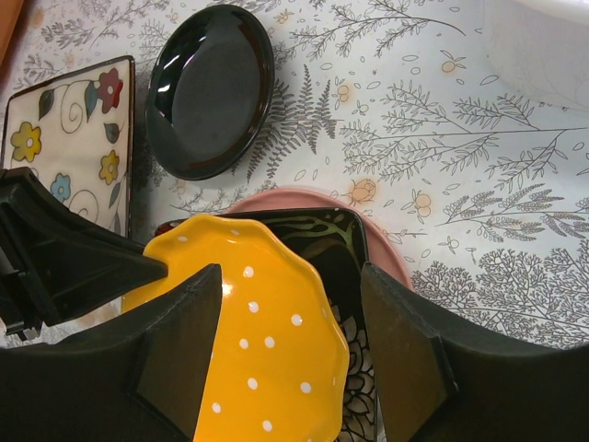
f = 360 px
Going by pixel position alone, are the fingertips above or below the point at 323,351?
Above
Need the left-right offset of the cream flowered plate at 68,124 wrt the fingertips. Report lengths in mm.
249 millimetres left
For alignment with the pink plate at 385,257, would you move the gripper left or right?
Right
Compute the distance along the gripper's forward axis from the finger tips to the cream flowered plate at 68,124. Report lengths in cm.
25.5 centimetres
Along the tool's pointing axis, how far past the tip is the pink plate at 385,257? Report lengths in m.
0.070 metres
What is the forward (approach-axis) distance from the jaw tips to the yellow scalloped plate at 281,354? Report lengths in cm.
1.0 centimetres
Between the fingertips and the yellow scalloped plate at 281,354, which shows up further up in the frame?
The fingertips
